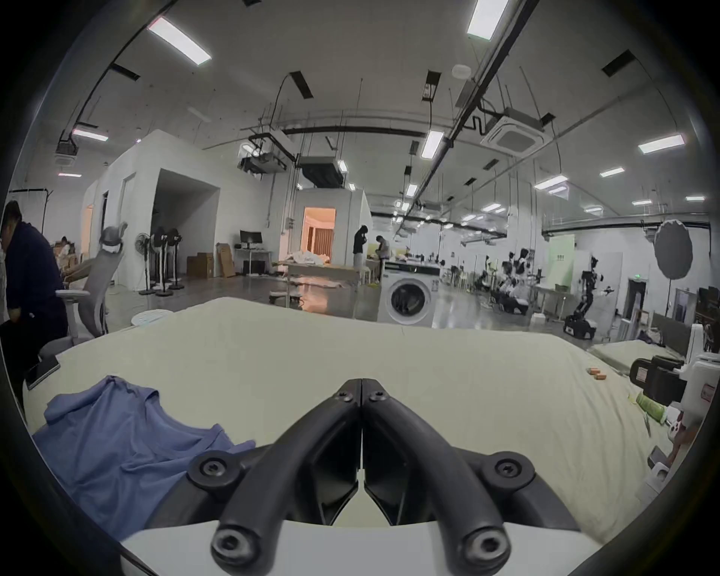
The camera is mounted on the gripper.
viewer distance to point (492, 322)	3.36 m.
point (228, 186) to point (203, 262) dist	2.11 m.
point (452, 247) camera depth	7.90 m.
